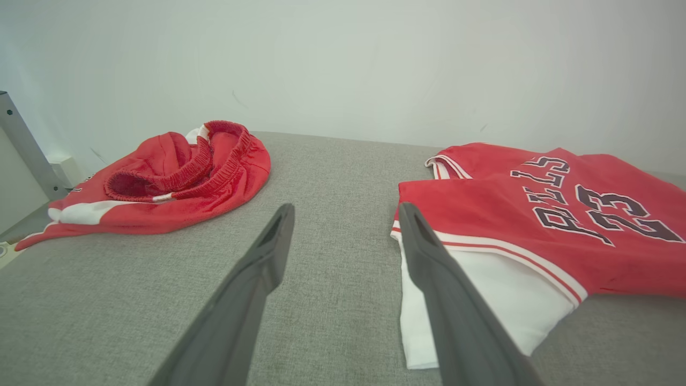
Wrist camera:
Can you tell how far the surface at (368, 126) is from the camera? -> about 24.3 inches
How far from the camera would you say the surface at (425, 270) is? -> about 3.2 inches
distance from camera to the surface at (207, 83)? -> about 23.5 inches
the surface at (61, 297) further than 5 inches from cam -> yes
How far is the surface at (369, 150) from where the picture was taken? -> about 16.5 inches
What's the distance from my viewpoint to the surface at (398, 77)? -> about 21.8 inches
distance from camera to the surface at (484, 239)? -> about 8.5 inches
